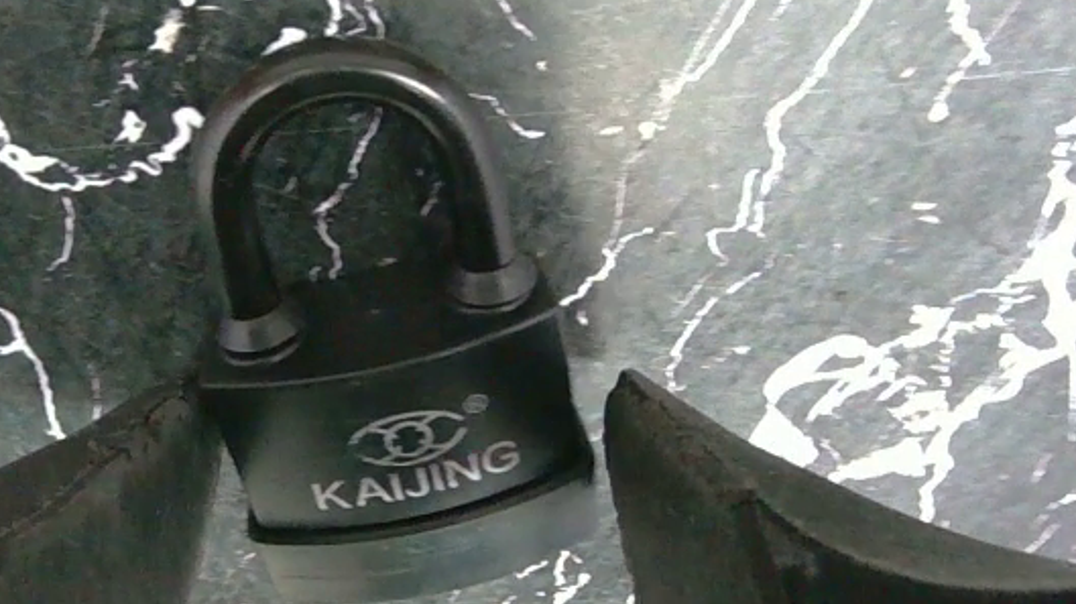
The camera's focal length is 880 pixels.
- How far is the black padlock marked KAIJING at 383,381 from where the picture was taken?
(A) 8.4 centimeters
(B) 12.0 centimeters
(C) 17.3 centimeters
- (B) 12.0 centimeters
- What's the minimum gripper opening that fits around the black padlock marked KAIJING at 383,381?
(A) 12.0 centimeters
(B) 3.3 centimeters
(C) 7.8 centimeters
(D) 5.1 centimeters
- (D) 5.1 centimeters
